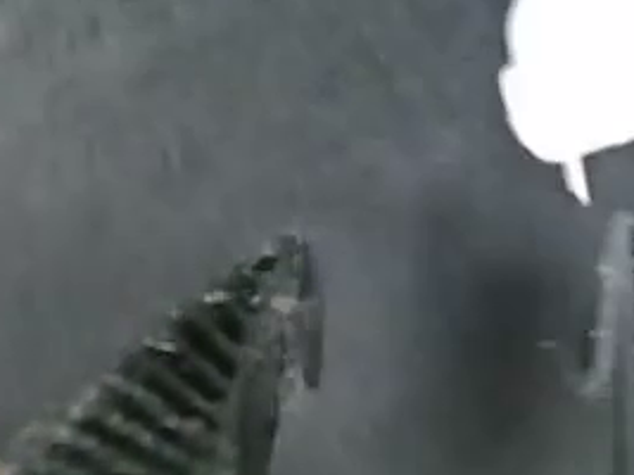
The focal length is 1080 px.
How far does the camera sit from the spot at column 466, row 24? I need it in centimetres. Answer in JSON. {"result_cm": 14.2}
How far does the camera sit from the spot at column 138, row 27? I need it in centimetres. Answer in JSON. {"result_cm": 14.3}
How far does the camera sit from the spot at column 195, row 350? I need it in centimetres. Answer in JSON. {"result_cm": 11.3}
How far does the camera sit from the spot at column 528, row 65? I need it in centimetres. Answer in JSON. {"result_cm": 14.3}
